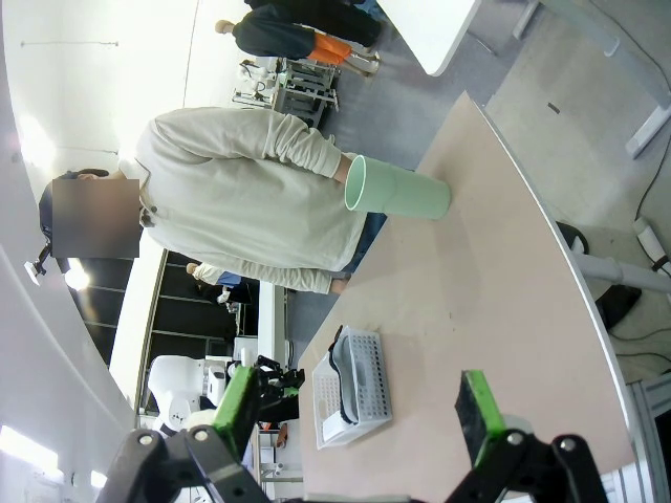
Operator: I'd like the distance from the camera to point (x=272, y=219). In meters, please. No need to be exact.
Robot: Around 0.92 meters.
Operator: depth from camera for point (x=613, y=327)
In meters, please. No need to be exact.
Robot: Maybe 1.02 meters.
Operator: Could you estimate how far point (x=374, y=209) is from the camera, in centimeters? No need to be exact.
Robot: About 58 centimeters.
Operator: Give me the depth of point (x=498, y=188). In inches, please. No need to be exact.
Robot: Maybe 19 inches.
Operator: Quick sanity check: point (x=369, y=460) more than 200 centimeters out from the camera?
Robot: No.
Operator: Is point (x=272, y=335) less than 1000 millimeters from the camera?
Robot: No.
